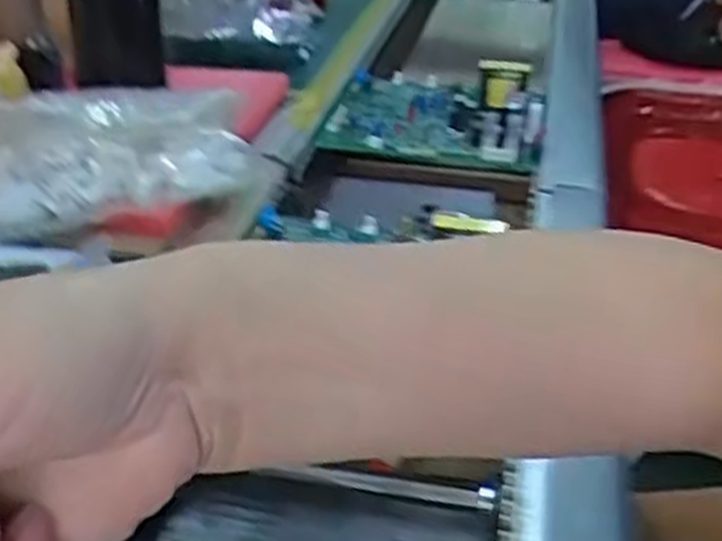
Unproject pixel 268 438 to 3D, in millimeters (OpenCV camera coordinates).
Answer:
(-22, 40, 220)

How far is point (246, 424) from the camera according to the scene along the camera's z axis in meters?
0.212

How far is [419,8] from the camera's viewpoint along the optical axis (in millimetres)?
1599

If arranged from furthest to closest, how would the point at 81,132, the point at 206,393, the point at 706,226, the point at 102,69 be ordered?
the point at 706,226, the point at 102,69, the point at 81,132, the point at 206,393

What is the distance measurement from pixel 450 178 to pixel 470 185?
0.079 ft

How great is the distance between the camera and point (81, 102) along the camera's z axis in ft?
1.964

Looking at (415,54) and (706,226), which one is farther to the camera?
(415,54)

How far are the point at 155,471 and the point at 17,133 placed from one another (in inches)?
17.77

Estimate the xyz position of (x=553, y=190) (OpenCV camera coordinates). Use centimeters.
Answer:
(14.6, -6.0, 71.4)

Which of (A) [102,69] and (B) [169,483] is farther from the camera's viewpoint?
(A) [102,69]

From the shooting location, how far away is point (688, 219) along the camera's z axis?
61.96 inches

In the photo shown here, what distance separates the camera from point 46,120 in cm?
59.0

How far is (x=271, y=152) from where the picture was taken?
767 millimetres

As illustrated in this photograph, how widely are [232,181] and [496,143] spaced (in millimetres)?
255

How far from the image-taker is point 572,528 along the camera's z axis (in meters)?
0.405

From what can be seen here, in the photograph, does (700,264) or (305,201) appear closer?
(700,264)

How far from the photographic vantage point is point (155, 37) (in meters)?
0.684

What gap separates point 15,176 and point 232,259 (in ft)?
1.431

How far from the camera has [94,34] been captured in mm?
670

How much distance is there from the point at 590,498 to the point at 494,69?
532 millimetres

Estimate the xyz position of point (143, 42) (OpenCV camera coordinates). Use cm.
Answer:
(-15.9, -16.7, 68.3)

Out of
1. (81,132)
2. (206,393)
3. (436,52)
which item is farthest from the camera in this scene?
(436,52)

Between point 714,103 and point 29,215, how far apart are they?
191.8cm
